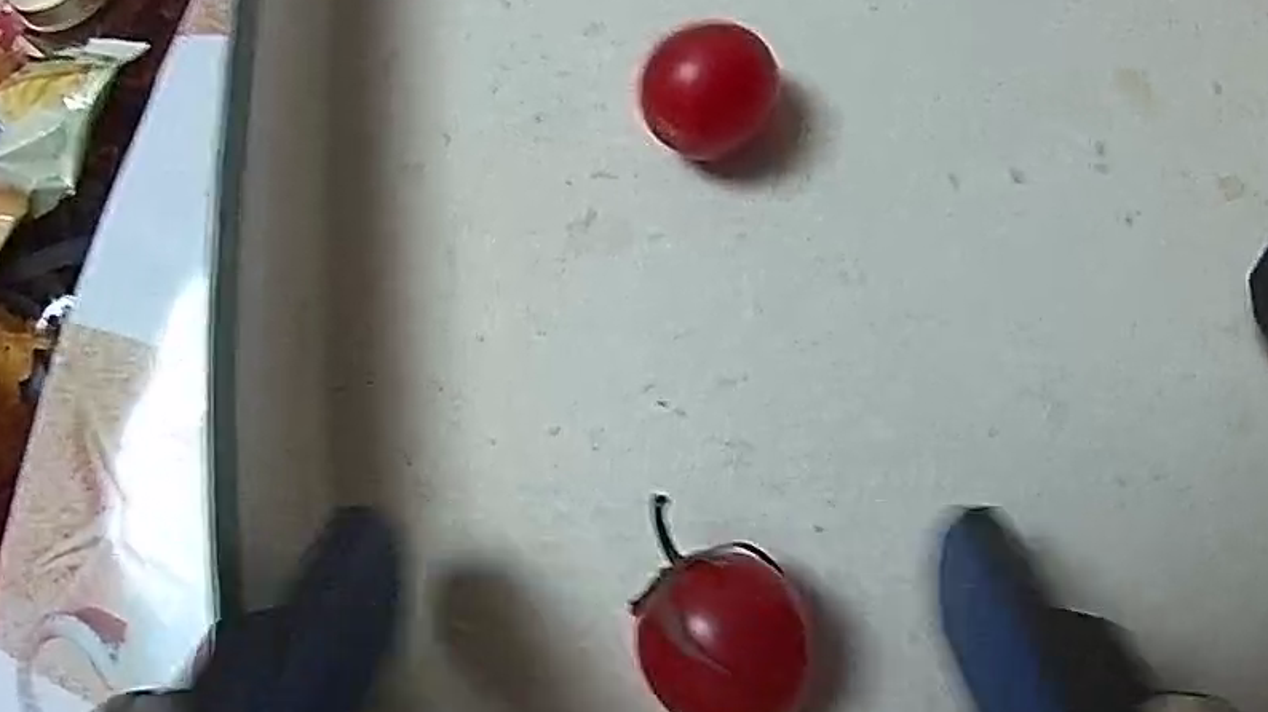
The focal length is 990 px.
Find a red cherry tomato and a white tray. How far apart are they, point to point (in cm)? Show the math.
Red cherry tomato: pixel (705, 87), depth ~ 13.3 cm
White tray: pixel (1077, 64), depth ~ 14.7 cm
Gap in the image plane ~ 6.2 cm
Depth gap = 14.7 - 13.3 = 1.4 cm
Distance = sqrt(gap in the image plane**2 + depth gap**2) = sqrt(6.2**2 + 1.4**2) = 6.4 cm
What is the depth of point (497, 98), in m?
0.16
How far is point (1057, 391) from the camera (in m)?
0.13
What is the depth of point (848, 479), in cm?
13.0
